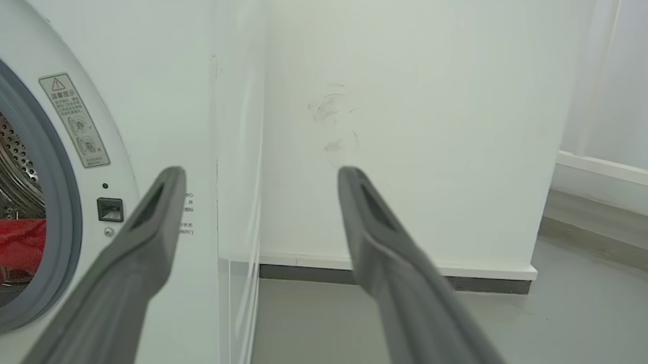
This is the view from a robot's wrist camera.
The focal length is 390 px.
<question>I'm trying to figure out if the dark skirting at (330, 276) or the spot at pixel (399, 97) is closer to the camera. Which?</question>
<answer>The spot at pixel (399, 97)</answer>
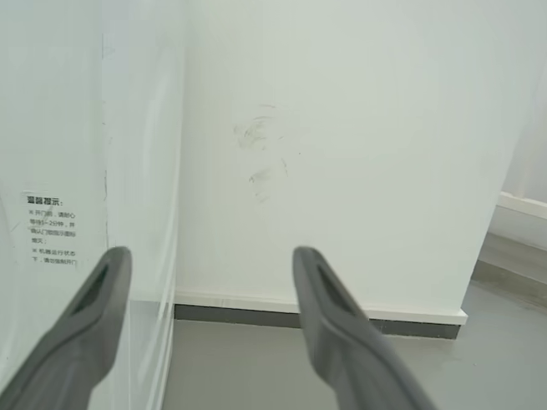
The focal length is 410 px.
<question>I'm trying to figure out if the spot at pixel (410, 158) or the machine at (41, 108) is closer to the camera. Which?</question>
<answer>The machine at (41, 108)</answer>
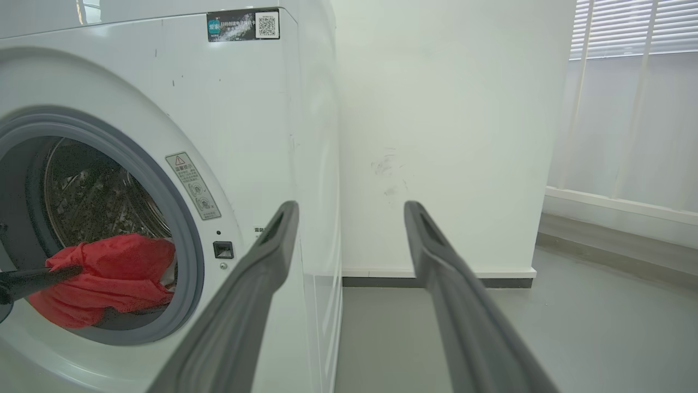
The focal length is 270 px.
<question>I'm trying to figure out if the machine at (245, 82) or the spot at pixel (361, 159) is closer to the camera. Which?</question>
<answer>The machine at (245, 82)</answer>
